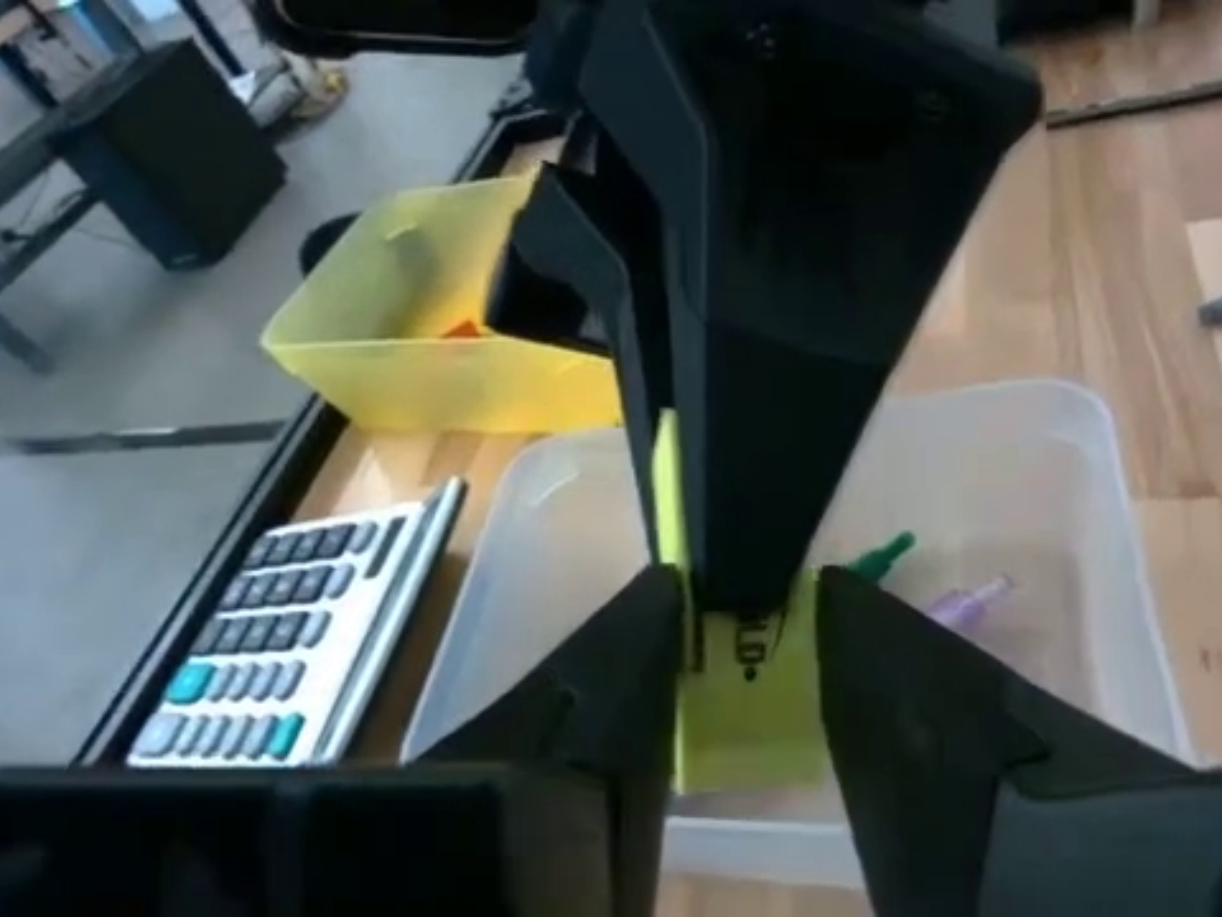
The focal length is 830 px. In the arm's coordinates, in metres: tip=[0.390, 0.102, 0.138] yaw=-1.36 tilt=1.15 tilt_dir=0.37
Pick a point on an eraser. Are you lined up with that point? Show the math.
Eraser: pixel (747, 747)
Going straight down, the gripper lands at: (761, 609)
Error right in the image ≈ -0.005 m
Error up in the image ≈ -0.015 m
Image right, in the arm's axes = (cos(yaw), sin(yaw)) = (cos(-1.36), sin(-1.36)) = (0.209, -0.978)
Image up, in the arm's axes = (-sin(yaw), cos(yaw)) = (0.978, 0.209)
Move = error right * image right + error up * image up = -0.005 * (0.209, -0.978) + (-0.015) * (0.978, 0.209) = (-0.016, 0.002) m
Target = tip + move = (0.390, 0.102) + (-0.016, 0.002) = (0.374, 0.104) m
Distance to move = sqrt((-0.016)^2 + 0.002^2) = 0.016 m
Lined up (within 0.02 m)? 0.016 < 0.02, so yes
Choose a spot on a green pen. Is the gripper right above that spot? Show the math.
Green pen: pixel (887, 554)
Going straight down, the gripper lands at: (761, 609)
Error right in the image ≈ 0.011 m
Error up in the image ≈ 0.111 m
Image right, in the arm's axes = (cos(yaw), sin(yaw)) = (cos(-1.36), sin(-1.36)) = (0.209, -0.978)
Image up, in the arm's axes = (-sin(yaw), cos(yaw)) = (0.978, 0.209)
Move = error right * image right + error up * image up = 0.011 * (0.209, -0.978) + 0.111 * (0.978, 0.209) = (0.111, 0.012) m
Target = tip + move = (0.390, 0.102) + (0.111, 0.012) = (0.501, 0.114) m
Distance to move = sqrt(0.111^2 + 0.012^2) = 0.112 m
Lined up (within 0.02 m)? 0.112 >= 0.02, so no
